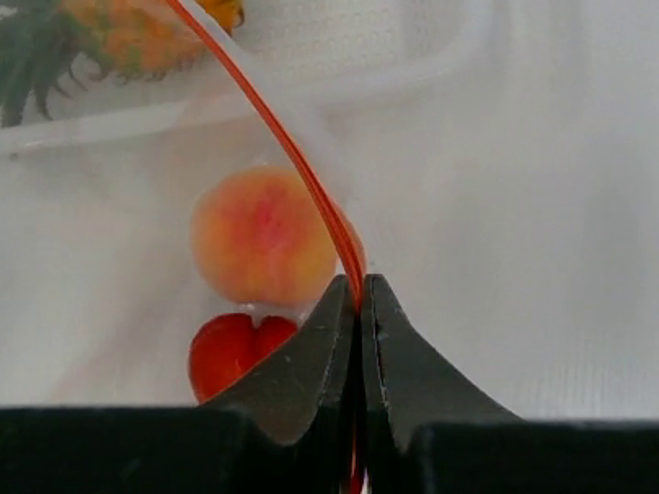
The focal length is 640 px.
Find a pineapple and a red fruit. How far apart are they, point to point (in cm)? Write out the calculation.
Pineapple: at (84, 0), depth ≈ 33.3 cm
Red fruit: at (224, 354), depth ≈ 31.6 cm
Offset across the image ≈ 19.8 cm
Depth offset = 33.3 - 31.6 = 1.7 cm
Total distance = √(offset across the image² + depth offset²) = √(19.8² + 1.7²) = 19.9 cm
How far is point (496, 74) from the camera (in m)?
0.400
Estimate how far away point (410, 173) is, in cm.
38.7
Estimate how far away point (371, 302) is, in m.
0.124
